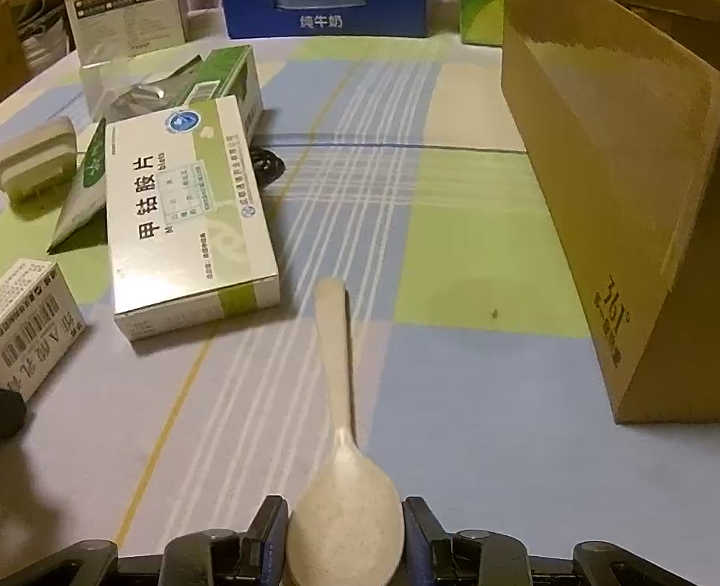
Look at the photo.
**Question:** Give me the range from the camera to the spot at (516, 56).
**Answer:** 35.8 cm.

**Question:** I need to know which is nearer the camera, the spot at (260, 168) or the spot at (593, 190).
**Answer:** The spot at (593, 190).

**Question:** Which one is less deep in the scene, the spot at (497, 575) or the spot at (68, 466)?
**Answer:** The spot at (497, 575).

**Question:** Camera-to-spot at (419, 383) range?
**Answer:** 20.7 cm.

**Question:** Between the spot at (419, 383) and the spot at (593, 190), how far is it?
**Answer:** 10.8 cm.

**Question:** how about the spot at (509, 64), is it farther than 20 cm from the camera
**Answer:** Yes.

